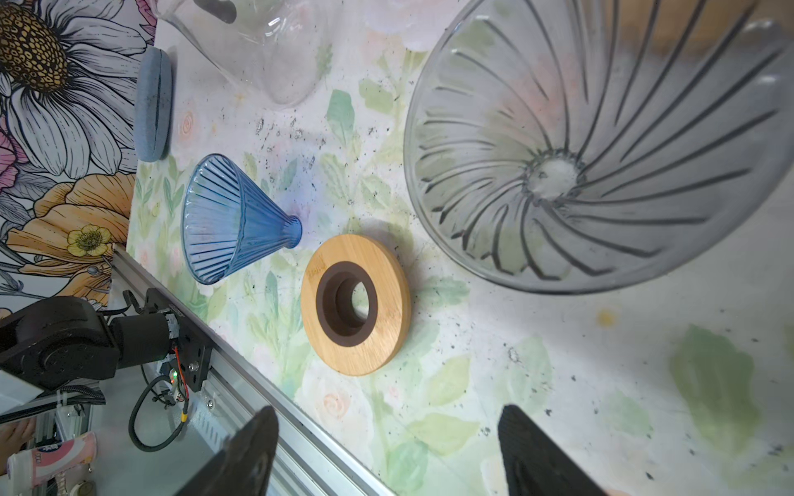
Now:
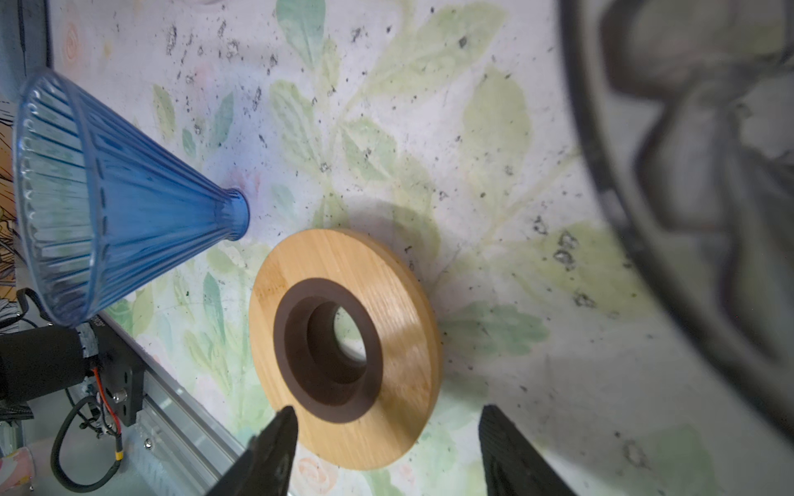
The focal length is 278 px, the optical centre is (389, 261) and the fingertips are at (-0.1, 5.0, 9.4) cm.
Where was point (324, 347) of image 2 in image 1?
[345, 310]
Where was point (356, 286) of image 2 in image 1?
[365, 265]
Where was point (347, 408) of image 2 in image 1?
[357, 336]
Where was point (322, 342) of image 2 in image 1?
[344, 306]
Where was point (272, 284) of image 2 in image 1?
[317, 267]
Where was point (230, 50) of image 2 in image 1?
[297, 134]
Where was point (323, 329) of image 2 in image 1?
[345, 298]
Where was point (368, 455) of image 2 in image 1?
[368, 364]
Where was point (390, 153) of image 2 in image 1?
[387, 194]
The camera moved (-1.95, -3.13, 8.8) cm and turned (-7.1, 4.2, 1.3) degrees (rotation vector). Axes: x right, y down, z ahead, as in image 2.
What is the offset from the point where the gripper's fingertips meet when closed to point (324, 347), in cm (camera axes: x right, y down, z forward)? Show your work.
In image 1: (345, 310)
Lens distortion: small
With the camera's turn undone = (345, 310) rotated by (7.1, -4.2, -1.3) degrees = (325, 277)
Disparity in y = 277 - 347 = -70 px
Pixels from centre = 277 - 261 = 16 px
Depth = (focal length * move down - pixels from centre * move ahead) / disparity = (278 * (-3.13) - 16 * 8.8) / (-70) = (-870.14 - 140.8) / (-70) = -1010.94 / (-70) = 14.4 cm
Right of the camera ~ -3.3 cm
Down from the camera ~ 4.1 cm
From the fingertips = (right, down, depth) - fingertips = (-3.3, 4.1, 14.4) - (-0.1, 5.0, 9.4) = (-3.2, -0.9, 5.0) cm
Would closing now pinch that exact spot? no
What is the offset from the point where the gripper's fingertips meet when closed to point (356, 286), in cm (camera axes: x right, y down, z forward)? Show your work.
In image 1: (365, 265)
Lens distortion: small
With the camera's turn undone = (365, 265) rotated by (7.1, -4.2, -1.3) degrees = (344, 231)
Disparity in y = 231 - 286 = -55 px
Pixels from centre = 231 - 261 = -30 px
Depth = (focal length * move down - pixels from centre * move ahead) / disparity = (278 * (-3.13) - (-30) * 8.8) / (-55) = (-870.14 - (-264)) / (-55) = -606.14 / (-55) = 11.0 cm
Right of the camera = (x - centre x) * depth / focal length = (356 - 389) * 11.0 / 278 = -1.3 cm
Down from the camera = (y - centre y) * depth / focal length = (286 - 261) * 11.0 / 278 = 1.0 cm
From the fingertips = (right, down, depth) - fingertips = (-1.3, 1.0, 11.0) - (-0.1, 5.0, 9.4) = (-1.2, -4.0, 1.6) cm
Would closing now pinch that exact spot? no
